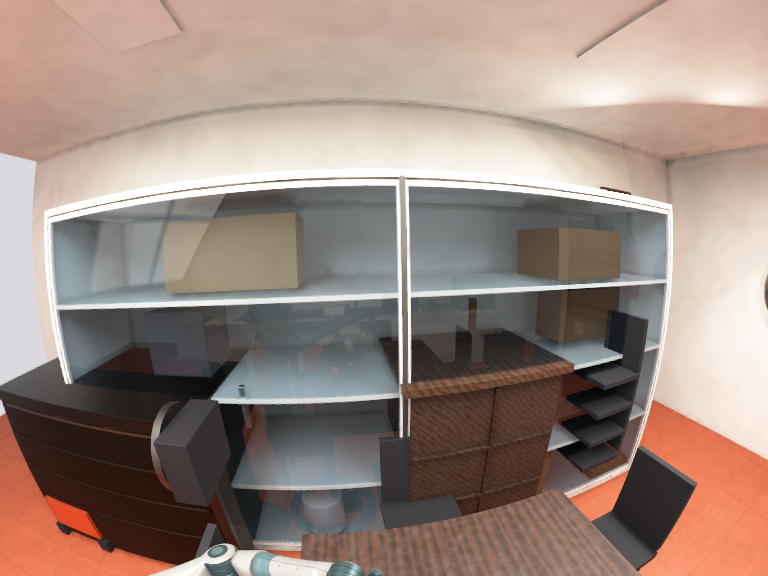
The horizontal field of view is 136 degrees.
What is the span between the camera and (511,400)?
1.665 meters

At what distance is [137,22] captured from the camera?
0.809 meters

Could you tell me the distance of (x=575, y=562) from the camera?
2.538ft

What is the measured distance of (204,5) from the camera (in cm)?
89.0

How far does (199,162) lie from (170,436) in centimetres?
201.3

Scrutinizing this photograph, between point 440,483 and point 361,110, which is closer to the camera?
point 440,483

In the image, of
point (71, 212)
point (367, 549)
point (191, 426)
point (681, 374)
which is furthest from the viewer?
point (681, 374)

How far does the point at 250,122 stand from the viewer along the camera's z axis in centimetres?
213.1

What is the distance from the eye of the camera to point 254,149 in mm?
2168

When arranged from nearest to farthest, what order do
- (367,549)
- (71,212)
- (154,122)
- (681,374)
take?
(367,549) < (71,212) < (154,122) < (681,374)

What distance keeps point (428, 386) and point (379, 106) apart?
2.059 metres

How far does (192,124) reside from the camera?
205.3 cm

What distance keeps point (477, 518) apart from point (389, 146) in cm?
244.6

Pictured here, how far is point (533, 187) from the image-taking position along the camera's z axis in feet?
5.197

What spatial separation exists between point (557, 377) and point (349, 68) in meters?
2.306

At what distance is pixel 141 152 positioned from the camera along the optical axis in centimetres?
200.4

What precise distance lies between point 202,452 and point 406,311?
1.140 metres

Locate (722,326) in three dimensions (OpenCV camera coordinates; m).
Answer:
(3.743, 0.426, 2.133)

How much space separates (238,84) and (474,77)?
62.94 inches

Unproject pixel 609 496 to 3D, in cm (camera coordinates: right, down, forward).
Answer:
(186.6, 172.5, 181.1)

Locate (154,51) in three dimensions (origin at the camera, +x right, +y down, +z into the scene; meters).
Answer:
(-1.251, -1.289, 1.100)

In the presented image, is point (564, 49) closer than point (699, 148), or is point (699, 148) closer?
point (564, 49)

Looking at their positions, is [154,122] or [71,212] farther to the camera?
[154,122]
